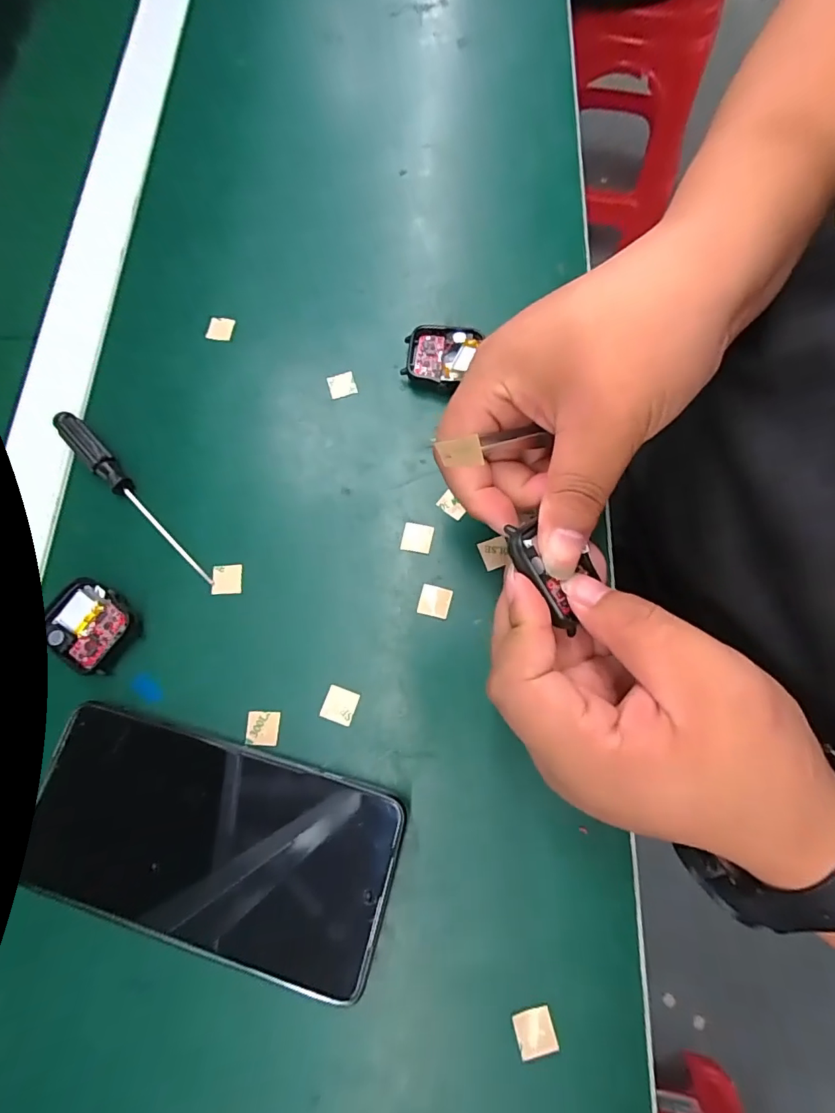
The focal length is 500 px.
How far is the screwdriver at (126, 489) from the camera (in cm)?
26.7
